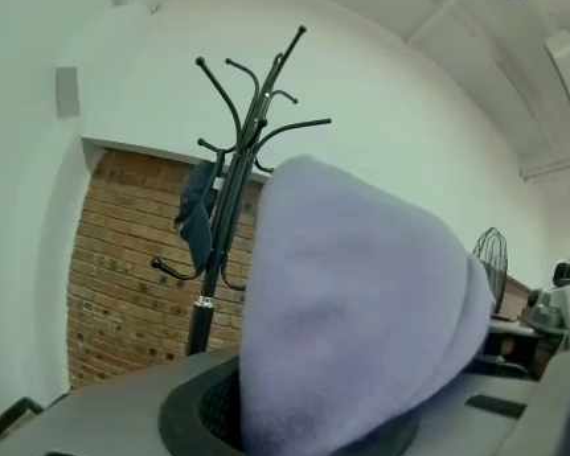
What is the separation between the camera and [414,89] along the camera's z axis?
41.62 inches

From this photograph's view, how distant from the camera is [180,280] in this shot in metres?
0.78

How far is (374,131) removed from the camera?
936 millimetres

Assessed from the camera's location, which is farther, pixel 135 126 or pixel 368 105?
pixel 368 105

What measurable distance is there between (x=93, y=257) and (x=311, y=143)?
1122 mm

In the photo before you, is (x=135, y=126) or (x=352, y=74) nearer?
(x=135, y=126)

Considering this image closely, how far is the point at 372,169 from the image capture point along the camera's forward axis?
902 mm

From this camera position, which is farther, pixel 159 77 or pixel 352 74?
pixel 352 74

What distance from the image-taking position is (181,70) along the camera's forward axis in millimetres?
738

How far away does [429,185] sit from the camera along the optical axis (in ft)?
3.24

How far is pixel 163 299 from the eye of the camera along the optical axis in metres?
0.75

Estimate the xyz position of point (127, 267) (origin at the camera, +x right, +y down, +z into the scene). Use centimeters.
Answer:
(-69.9, 16.5, 73.1)

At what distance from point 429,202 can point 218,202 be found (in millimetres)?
1087

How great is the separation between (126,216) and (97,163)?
1.126ft

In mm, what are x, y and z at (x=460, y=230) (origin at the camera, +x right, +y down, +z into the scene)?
(1109, -6, 1039)

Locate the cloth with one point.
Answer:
[353,307]

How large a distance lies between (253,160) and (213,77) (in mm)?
222

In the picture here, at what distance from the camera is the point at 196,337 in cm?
40.1
